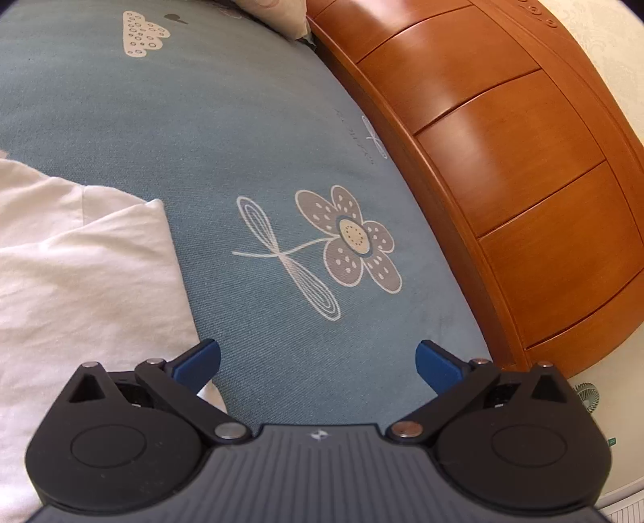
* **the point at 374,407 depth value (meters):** 0.236
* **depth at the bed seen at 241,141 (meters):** 0.268
